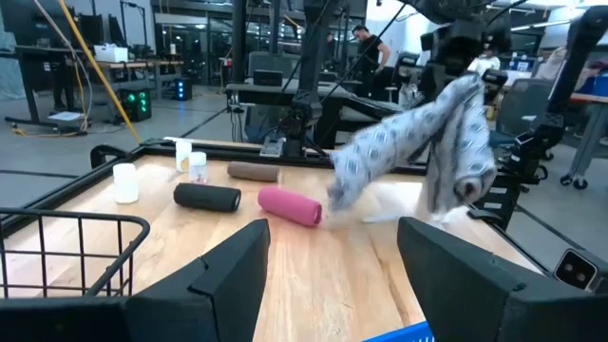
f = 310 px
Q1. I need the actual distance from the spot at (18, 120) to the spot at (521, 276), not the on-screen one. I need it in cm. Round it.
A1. Roughly 487 cm in a straight line.

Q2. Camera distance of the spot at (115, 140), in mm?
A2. 3487 mm.

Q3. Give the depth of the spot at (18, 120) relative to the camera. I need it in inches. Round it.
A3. Around 138 in.

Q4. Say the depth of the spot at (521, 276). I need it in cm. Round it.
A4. The depth is 6 cm.

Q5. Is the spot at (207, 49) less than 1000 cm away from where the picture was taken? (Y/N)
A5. Y

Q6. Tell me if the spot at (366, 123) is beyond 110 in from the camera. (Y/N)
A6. N

